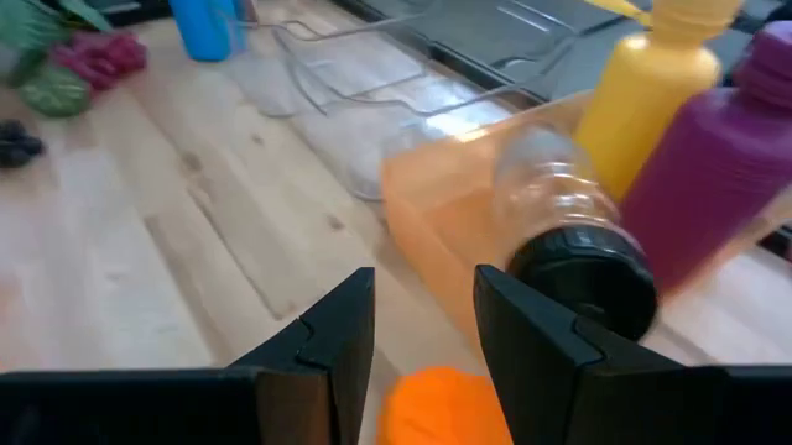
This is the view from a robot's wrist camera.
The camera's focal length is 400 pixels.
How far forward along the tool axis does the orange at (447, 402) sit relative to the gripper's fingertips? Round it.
6 cm
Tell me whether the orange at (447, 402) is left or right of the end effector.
right
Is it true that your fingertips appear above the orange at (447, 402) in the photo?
yes
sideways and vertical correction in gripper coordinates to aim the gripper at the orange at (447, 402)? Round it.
2 cm right, 9 cm down
